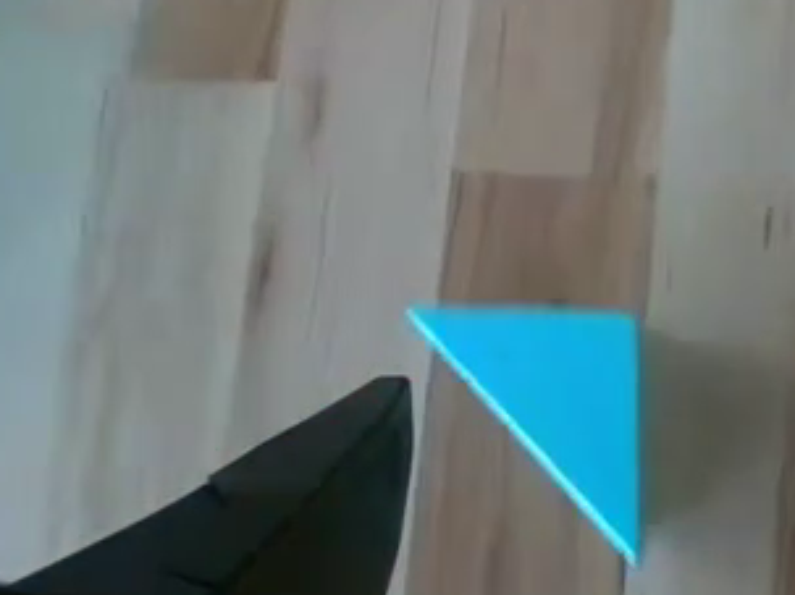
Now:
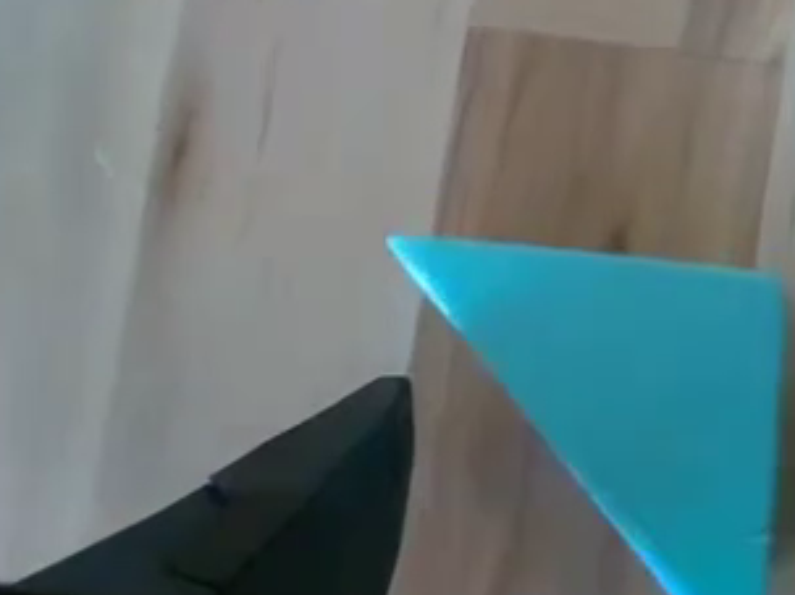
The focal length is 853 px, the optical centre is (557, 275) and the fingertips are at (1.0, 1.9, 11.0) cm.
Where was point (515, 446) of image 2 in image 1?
[497, 442]
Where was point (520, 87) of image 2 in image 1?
[488, 209]
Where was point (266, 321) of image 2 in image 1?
[328, 378]
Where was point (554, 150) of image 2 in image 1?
[513, 249]
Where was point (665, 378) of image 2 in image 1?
[573, 381]
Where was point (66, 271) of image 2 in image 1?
[192, 358]
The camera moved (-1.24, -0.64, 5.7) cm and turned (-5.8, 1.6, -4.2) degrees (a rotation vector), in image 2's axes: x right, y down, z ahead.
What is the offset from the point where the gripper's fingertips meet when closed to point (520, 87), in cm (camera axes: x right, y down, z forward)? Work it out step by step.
Match in image 1: (488, 209)
Lens distortion: small
Corrected for the turn = (488, 209) rotated by (5.8, -1.6, 4.2) degrees = (471, 115)
Shift in x = 471 − 520 = -49 px
Pixels from centre = 471 − 557 = -86 px
Depth = (focal length × move right − pixels from centre × move ahead) ÷ shift = (853 × (-1.24) − (-86) × 5.7) ÷ (-49) = (-1057.72 − (-490.2)) ÷ (-49) = -567.52 ÷ (-49) = 11.6 cm
Right of the camera = (x − centre x) × depth ÷ focal length = (520 − 557) × 11.6 ÷ 853 = -0.5 cm
Down from the camera = (y − centre y) × depth ÷ focal length = (87 − 275) × 11.6 ÷ 853 = -2.6 cm
From the fingertips = (right, down, depth) − fingertips = (-0.5, -2.6, 11.6) − (1.0, 1.9, 11.0) = (-1.5, -4.5, 0.6) cm
Between the fingers? no
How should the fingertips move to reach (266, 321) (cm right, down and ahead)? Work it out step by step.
Match in image 1: (328, 378)
Lens distortion: small
Corrected for the turn = (328, 378) rotated by (5.8, -1.6, 4.2) degrees = (300, 274)
Shift in y = 274 − 321 = -47 px
Pixels from centre = 274 − 275 = -1 px
Depth = (focal length × move down − pixels from centre × move ahead) ÷ shift = (853 × (-0.64) − (-1) × 5.7) ÷ (-47) = (-545.92 − (-5.7)) ÷ (-47) = -540.22 ÷ (-47) = 11.5 cm
Right of the camera = (x − centre x) × depth ÷ focal length = (266 − 557) × 11.5 ÷ 853 = -3.9 cm
Down from the camera = (y − centre y) × depth ÷ focal length = (321 − 275) × 11.5 ÷ 853 = 0.6 cm
From the fingertips = (right, down, depth) − fingertips = (-3.9, 0.6, 11.5) − (1.0, 1.9, 11.0) = (-4.9, -1.3, 0.5) cm
Between the fingers? maybe
